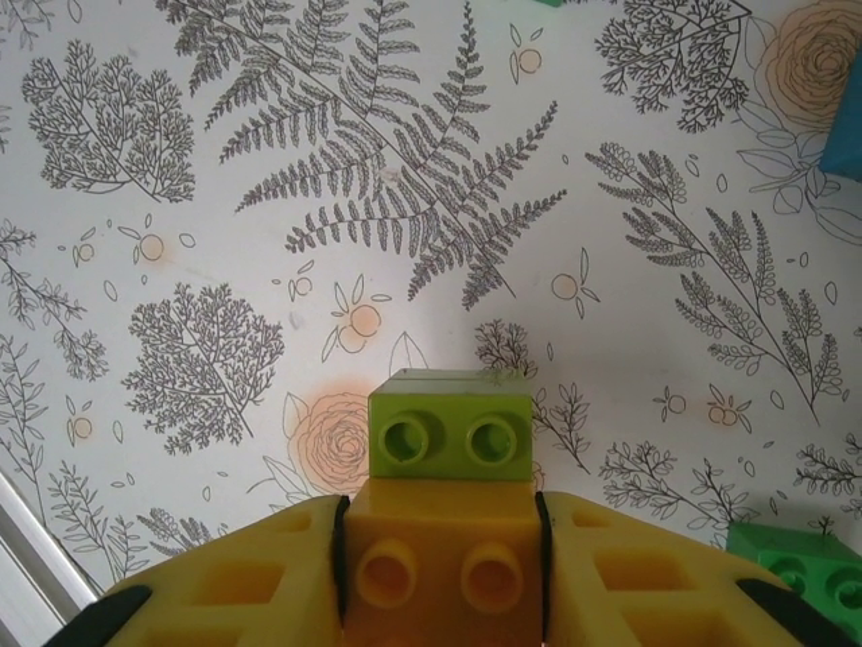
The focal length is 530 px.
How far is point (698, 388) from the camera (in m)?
0.17
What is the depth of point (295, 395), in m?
0.18
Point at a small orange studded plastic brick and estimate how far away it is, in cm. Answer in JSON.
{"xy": [434, 578], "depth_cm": 8.2}
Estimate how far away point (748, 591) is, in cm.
6.0
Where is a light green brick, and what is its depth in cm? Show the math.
Pixel: (451, 429)
Opposite edges: (369, 423), (530, 427)
Span in the image = √((530 − 369)² + (427 − 423)²) = 161 px
True span ≈ 3.0 cm
Distance = focal length × true span ÷ span in the image = 530 × 3.0 ÷ 161 = 9.9 cm
